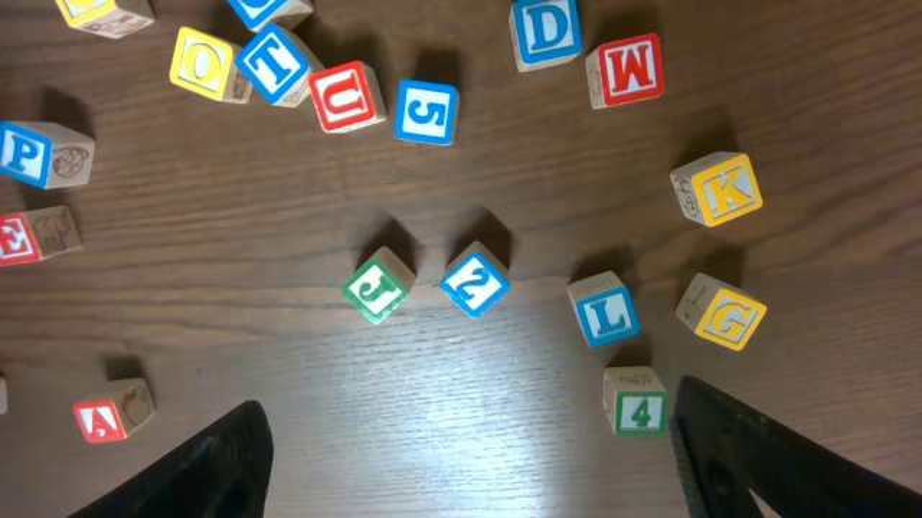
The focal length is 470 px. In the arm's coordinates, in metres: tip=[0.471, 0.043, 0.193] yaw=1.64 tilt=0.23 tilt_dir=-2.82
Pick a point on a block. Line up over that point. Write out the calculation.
Block: pixel (600, 297)
Where the gripper would land: (476, 257)
Error right in the picture ≈ 0.070 m
Error up in the picture ≈ -0.022 m
Picture right, in the arm's axes = (cos(yaw), sin(yaw)) = (cos(1.64), sin(1.64)) = (-0.069, 0.998)
Picture up, in the arm's axes = (-sin(yaw), cos(yaw)) = (-0.998, -0.069)
Move = error right * picture right + error up * picture up = 0.070 * (-0.069, 0.998) + (-0.022) * (-0.998, -0.069) = (0.017, 0.071) m
New position = tip + move = (0.471, 0.043) + (0.017, 0.071) = (0.488, 0.114) m
Length of the move = sqrt(0.017^2 + 0.071^2) = 0.073 m
Lined up already (within 0.02 m)? 0.073 >= 0.02, so no
